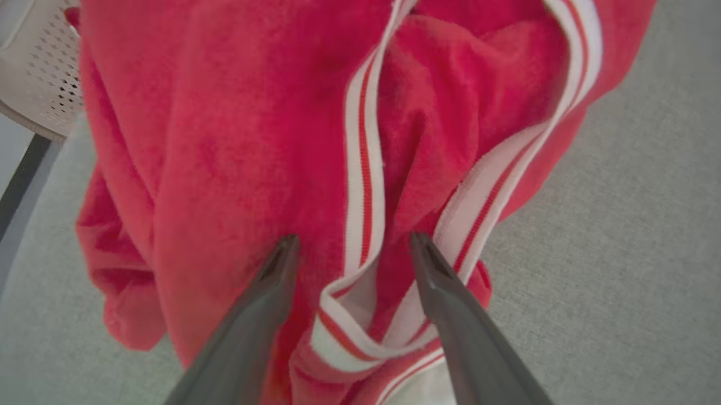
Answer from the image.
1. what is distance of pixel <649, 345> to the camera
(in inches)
Somewhere near 5.2 inches.
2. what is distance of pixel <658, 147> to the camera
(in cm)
14.2 centimeters.
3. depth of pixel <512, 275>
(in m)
Approximately 0.131 meters.
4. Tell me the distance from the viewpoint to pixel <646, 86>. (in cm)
14.7 centimeters.
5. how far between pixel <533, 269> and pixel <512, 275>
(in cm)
I get 1.1 centimeters.
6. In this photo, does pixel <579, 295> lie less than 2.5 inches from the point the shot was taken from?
No.
